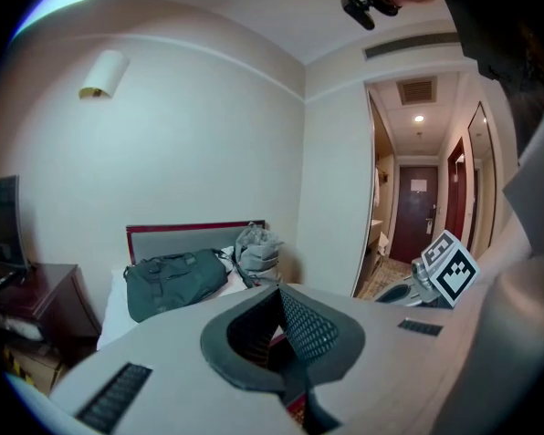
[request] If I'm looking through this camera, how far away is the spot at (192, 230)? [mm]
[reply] 749 millimetres.
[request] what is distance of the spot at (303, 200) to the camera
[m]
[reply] 1.334 metres.
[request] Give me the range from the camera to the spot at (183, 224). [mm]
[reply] 731 millimetres.
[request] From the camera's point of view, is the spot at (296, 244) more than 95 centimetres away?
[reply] Yes.
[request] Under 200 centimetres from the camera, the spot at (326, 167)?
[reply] Yes.
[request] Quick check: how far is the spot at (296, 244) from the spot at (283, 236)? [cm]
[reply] 23.4 centimetres.
